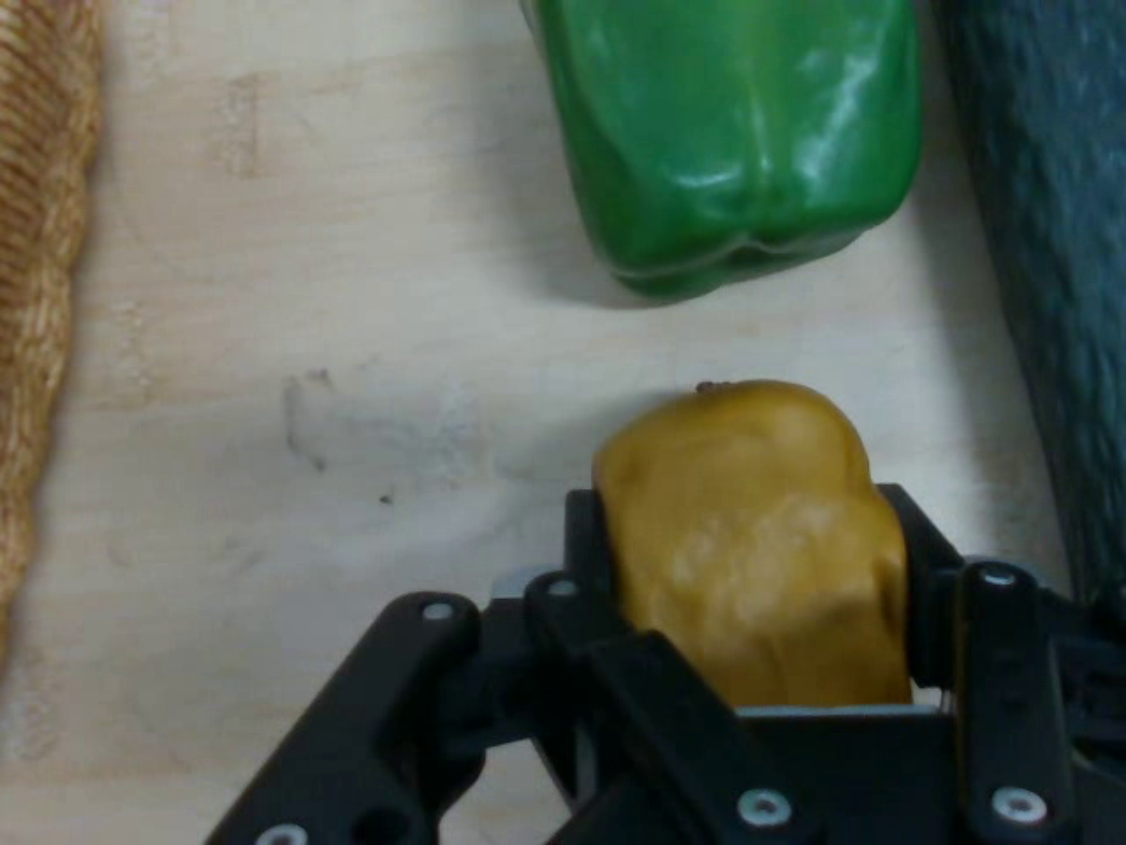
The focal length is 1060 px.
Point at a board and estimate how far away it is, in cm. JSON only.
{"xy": [315, 351], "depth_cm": 23.0}
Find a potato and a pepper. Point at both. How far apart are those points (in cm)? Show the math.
Potato: at (757, 529), depth: about 16.4 cm
Pepper: at (739, 125), depth: about 16.2 cm
Offset in the image plane: about 6.2 cm
Depth offset = 16.4 - 16.2 = 0.2 cm
Total distance = sqrt(offset in the image plane^2 + depth offset^2) = sqrt(6.2^2 + 0.2^2) = 6.2 cm
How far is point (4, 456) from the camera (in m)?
0.193
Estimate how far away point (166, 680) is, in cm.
22.5
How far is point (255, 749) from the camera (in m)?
0.222
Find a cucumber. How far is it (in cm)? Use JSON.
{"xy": [1056, 263], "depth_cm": 18.9}
